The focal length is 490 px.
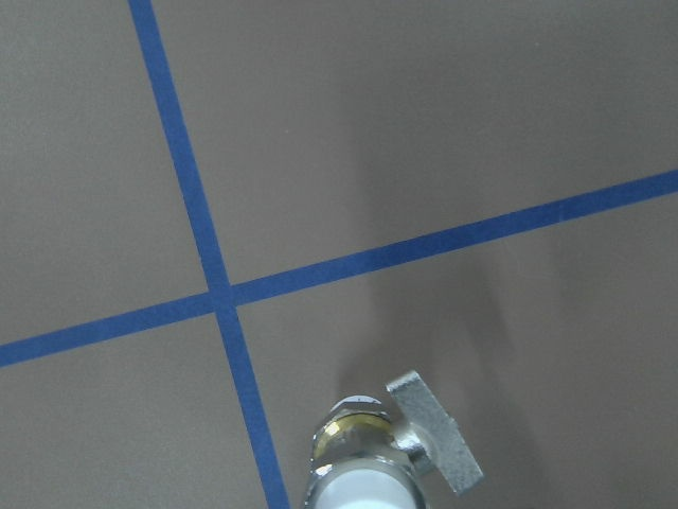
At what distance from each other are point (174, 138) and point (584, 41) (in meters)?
0.191

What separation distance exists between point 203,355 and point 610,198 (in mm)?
201

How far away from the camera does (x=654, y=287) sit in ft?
0.743

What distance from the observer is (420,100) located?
22.3 cm

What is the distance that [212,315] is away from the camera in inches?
9.05

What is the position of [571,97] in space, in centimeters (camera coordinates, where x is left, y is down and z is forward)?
(-10.5, -7.2, 22.2)

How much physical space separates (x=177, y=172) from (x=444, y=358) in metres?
0.151

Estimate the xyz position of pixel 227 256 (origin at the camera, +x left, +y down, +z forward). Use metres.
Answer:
(0.052, 0.000, 0.228)

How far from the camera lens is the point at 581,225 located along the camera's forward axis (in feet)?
0.739

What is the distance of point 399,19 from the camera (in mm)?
221

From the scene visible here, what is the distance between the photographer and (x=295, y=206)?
22.6cm

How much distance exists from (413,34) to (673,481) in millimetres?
242

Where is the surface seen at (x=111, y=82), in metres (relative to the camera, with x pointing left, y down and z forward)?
(0.104, -0.080, 0.224)

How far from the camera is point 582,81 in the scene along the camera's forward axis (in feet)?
0.727

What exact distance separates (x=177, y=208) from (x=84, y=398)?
0.101 m

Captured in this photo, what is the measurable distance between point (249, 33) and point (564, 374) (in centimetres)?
21.4

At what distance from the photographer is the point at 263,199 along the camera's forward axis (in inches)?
8.92

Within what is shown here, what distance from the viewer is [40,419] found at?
0.767 feet
